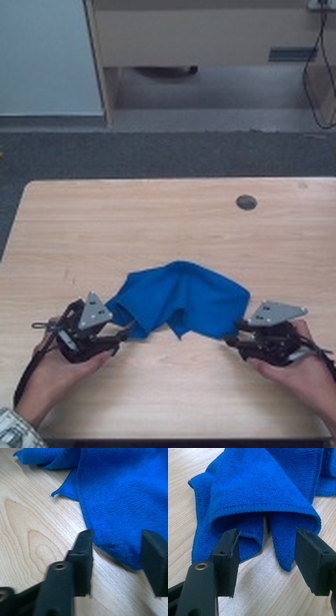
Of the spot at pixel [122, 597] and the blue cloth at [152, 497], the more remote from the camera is the blue cloth at [152, 497].
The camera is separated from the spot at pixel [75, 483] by 17.1 cm.
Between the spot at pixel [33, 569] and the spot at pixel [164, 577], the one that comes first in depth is the spot at pixel [164, 577].
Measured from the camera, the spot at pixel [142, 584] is 10.6 cm away.
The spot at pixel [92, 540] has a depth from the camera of 8.6 cm.
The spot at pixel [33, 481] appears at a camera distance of 19.0 cm.
